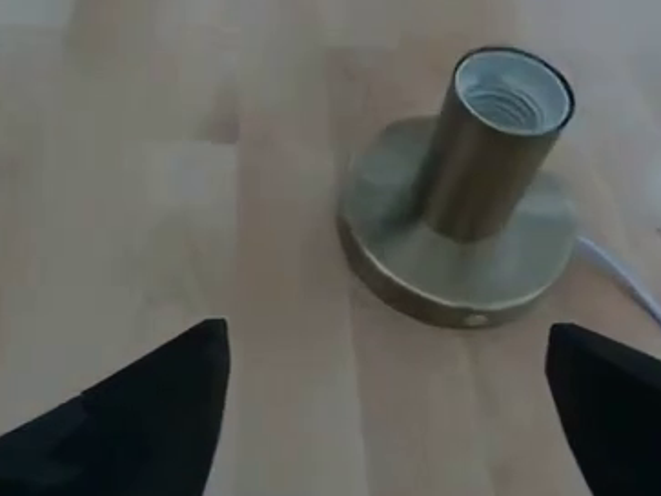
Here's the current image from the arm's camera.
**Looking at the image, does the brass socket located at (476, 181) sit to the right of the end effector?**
yes

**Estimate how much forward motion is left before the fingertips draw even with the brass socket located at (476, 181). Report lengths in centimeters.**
Along the tool axis, the brass socket located at (476, 181) sits beyond the tool tip by 10.6 centimeters.

